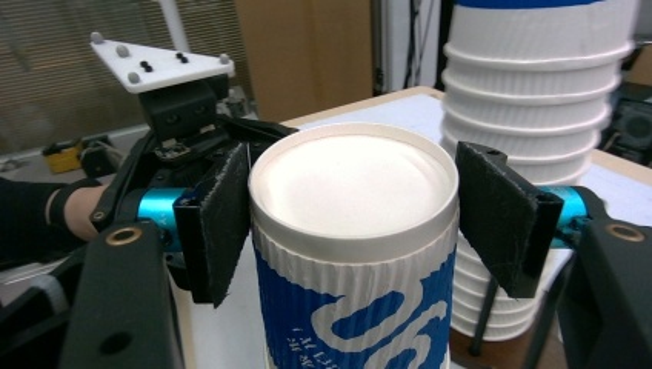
What is the direct line distance between the surface at (508, 197) and the surface at (383, 111), in centimetres? Return JSON.
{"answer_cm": 59.6}

Compute the depth of the surface at (508, 197) in camera coordinates. I need it in centimetres. Return JSON.
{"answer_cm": 8.0}

Which is at a greater distance from the camera, the surface at (498, 159) or the surface at (383, 111)? Return JSON.
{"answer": "surface at (383, 111)"}

